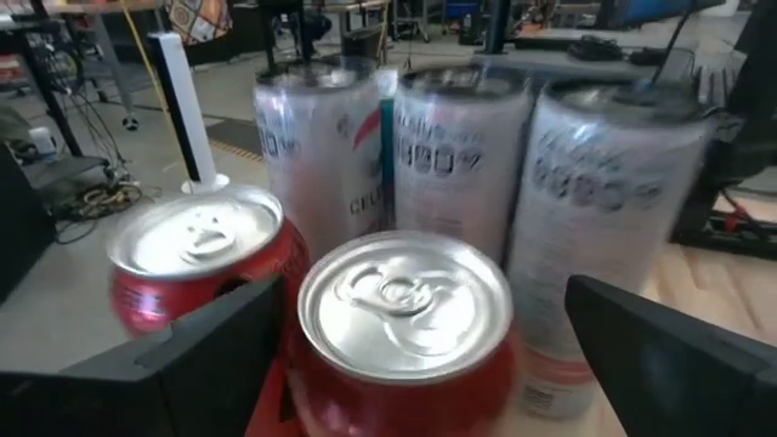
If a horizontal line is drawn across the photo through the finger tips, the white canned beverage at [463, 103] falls above it.
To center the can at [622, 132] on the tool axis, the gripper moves 6.1 cm right and 4.0 cm up.
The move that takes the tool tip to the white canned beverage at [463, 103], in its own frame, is 1.6 cm right, 4.7 cm up and 5.2 cm forward.
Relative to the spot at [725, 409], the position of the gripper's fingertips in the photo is higher.
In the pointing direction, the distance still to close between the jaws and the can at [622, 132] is 2.7 cm.
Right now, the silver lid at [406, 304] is 1.2 cm from the gripper tips.
